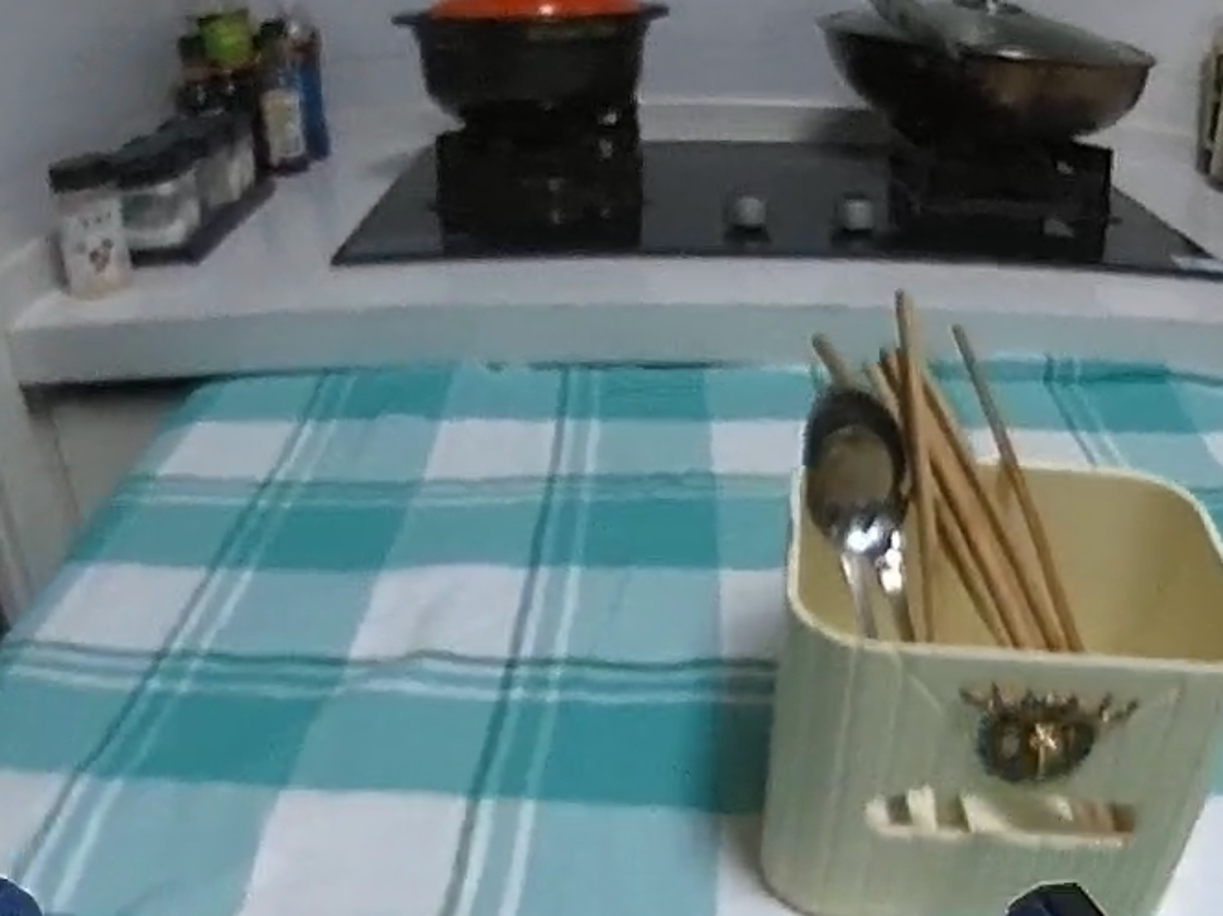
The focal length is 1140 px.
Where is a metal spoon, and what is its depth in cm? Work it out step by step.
Position in the image: (848, 438)
Edges: (855, 392), (855, 604)
Apparent span = 604 - 392 = 212 px
Real span ~ 7.8 cm
Depth = focal length * real span / apparent span = 1140 * 7.8 / 212 = 41.9 cm
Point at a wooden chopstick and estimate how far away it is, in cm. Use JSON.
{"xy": [1063, 614], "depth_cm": 39.3}
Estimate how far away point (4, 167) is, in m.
0.802
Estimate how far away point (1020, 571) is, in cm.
39.9
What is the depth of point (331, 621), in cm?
56.3
